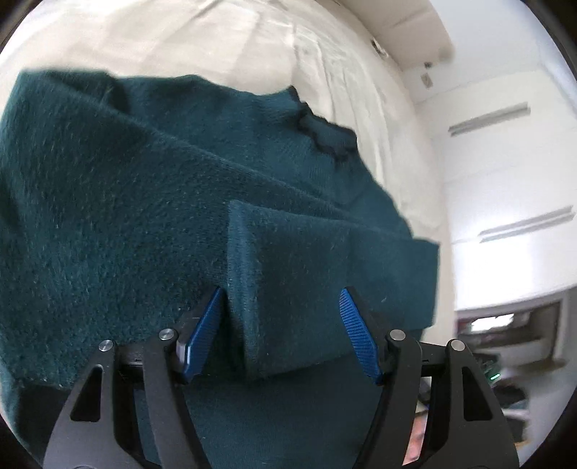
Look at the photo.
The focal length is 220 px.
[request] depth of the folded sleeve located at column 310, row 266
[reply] 139 mm
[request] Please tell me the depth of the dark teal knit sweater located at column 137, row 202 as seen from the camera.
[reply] 87 mm
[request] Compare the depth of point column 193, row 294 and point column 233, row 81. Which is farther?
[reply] point column 233, row 81
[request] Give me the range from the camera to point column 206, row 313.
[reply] 85 mm
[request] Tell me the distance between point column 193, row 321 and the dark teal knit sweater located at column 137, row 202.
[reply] 59 mm
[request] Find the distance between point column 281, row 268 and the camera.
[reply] 124 mm
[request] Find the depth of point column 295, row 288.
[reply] 129 mm
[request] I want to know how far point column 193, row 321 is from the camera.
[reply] 78 mm
